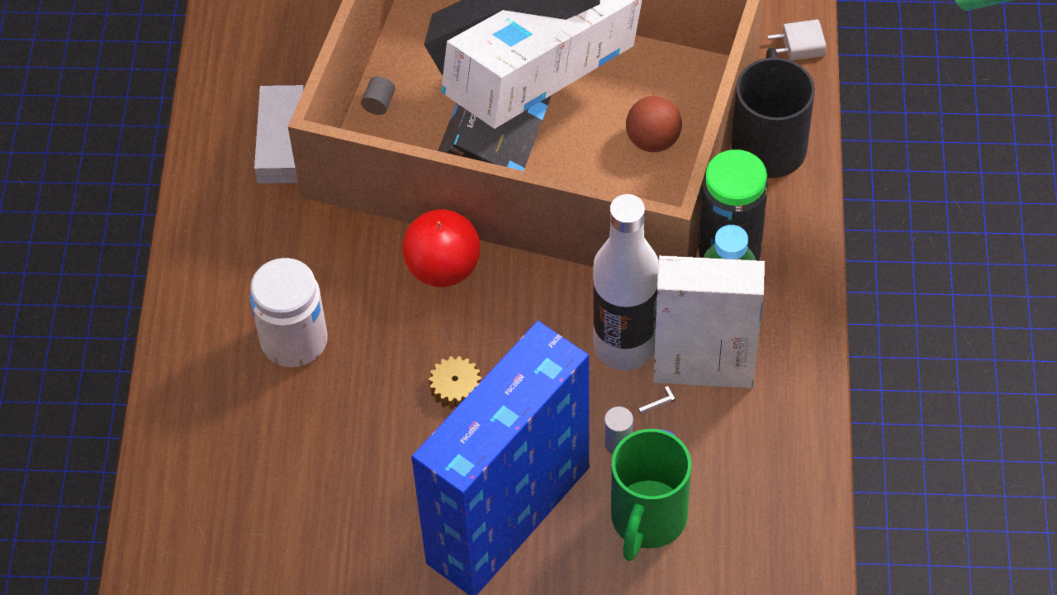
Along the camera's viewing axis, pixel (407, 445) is 223 cm out.
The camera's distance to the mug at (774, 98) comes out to 239 cm.
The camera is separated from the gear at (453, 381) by 224 cm.
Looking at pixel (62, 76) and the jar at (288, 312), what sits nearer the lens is the jar at (288, 312).
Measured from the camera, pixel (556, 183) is 224 cm away.
